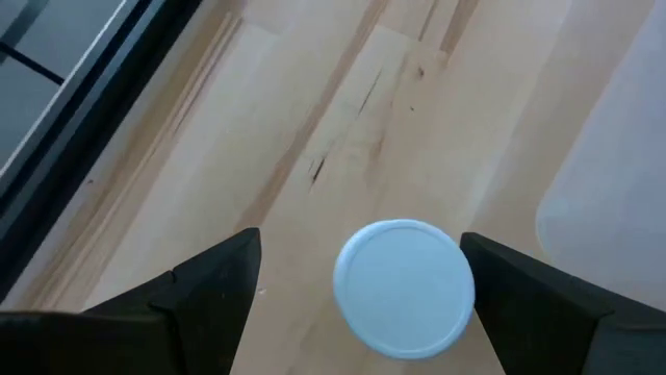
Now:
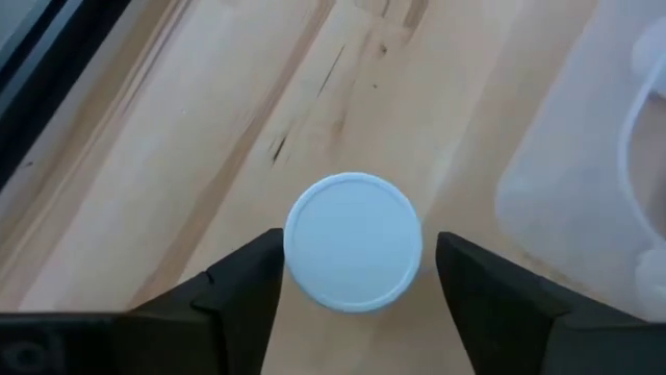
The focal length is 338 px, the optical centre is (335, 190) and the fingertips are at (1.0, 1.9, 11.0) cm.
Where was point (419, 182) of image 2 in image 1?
[456, 206]
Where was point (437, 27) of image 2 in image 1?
[474, 50]
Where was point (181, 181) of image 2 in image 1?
[226, 199]
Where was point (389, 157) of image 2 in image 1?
[426, 180]
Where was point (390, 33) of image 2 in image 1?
[427, 57]
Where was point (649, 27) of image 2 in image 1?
out of view
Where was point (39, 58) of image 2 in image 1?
[111, 75]
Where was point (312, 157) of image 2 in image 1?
[350, 179]
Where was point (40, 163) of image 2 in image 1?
[99, 180]
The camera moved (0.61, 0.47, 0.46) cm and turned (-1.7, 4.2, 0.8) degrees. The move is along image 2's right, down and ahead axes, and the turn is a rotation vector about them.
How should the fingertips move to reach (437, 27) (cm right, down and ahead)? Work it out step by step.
Match in image 1: (474, 50)
Lens distortion: small
Corrected for the turn = (474, 50) rotated by (1.7, -4.2, -0.8) degrees = (445, 40)
Disparity in y = 40 - 27 = 13 px
Pixels from centre = 40 - 190 = -150 px
Depth = (focal length × move down - pixels from centre × move ahead) / disparity = (338 × 0.47 - (-150) × 0.46) / 13 = (158.86 - (-69)) / 13 = 227.86 / 13 = 17.5 cm
Right of the camera = (x - centre x) × depth / focal length = (437 - 335) × 17.5 / 338 = 5.3 cm
Down from the camera = (y - centre y) × depth / focal length = (27 - 190) × 17.5 / 338 = -8.4 cm
From the fingertips = (right, down, depth) - fingertips = (5.3, -8.4, 17.5) - (1.0, 1.9, 11.0) = (4.3, -10.3, 6.5) cm
Between the fingers? no
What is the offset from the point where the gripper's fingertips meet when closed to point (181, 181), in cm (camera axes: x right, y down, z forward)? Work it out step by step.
Match in image 1: (226, 199)
Lens distortion: small
Corrected for the turn = (226, 199) rotated by (1.7, -4.2, -0.8) degrees = (198, 191)
Disparity in x = 198 - 181 = 17 px
Pixels from centre = 198 - 335 = -137 px
Depth = (focal length × move right - pixels from centre × move ahead) / disparity = (338 × 0.61 - (-137) × 0.46) / 17 = (206.18 - (-63.02)) / 17 = 269.2 / 17 = 15.8 cm
Right of the camera = (x - centre x) × depth / focal length = (181 - 335) × 15.8 / 338 = -7.2 cm
Down from the camera = (y - centre y) × depth / focal length = (181 - 190) × 15.8 / 338 = -0.4 cm
From the fingertips = (right, down, depth) - fingertips = (-7.2, -0.4, 15.8) - (1.0, 1.9, 11.0) = (-8.2, -2.3, 4.8) cm
Between the fingers? no
